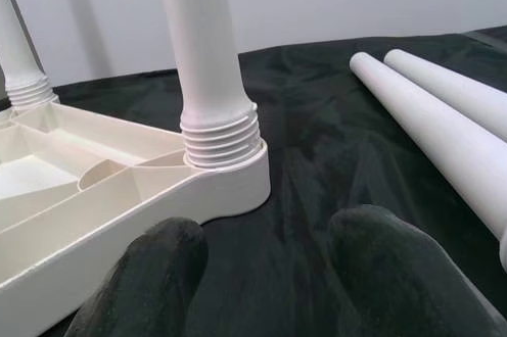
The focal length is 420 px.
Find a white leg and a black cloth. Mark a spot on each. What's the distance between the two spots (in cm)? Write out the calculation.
White leg: at (219, 114), depth ≈ 21.9 cm
Black cloth: at (265, 309), depth ≈ 16.9 cm
Difference across the image ≈ 9.1 cm
Depth difference = 21.9 - 16.9 = 5.0 cm
Total distance = sqrt(difference across the image^2 + depth difference^2) = sqrt(9.1^2 + 5.0^2) = 10.4 cm
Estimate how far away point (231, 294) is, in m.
0.181
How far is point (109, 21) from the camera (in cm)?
58.5
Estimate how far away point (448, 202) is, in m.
0.213
